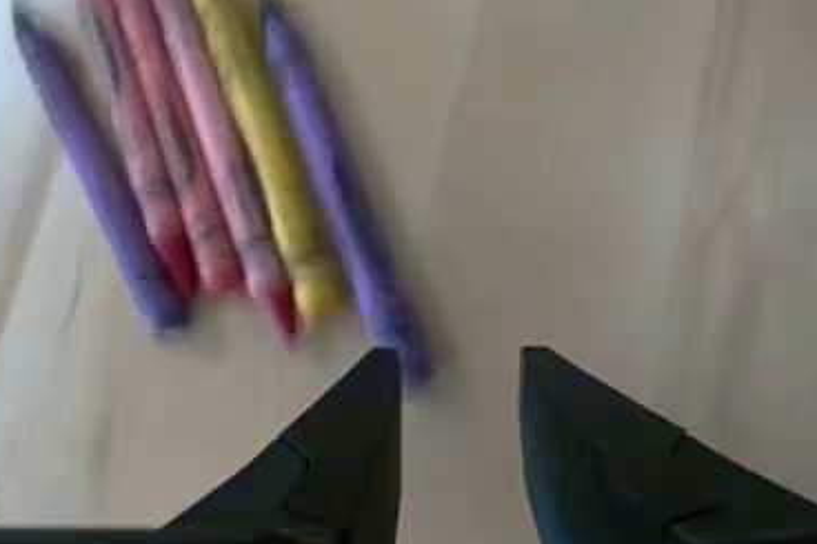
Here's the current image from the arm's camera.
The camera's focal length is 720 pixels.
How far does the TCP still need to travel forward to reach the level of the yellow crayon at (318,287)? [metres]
0.033 m.

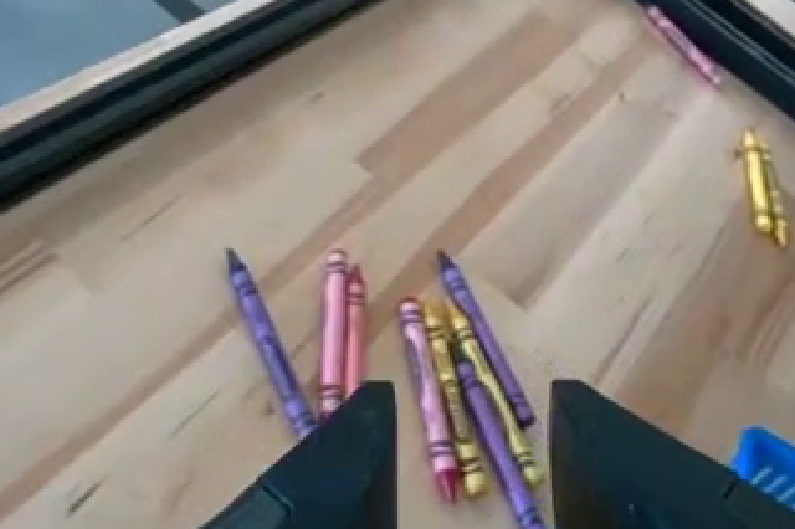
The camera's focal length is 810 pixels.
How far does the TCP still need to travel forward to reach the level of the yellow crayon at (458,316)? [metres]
0.239 m.

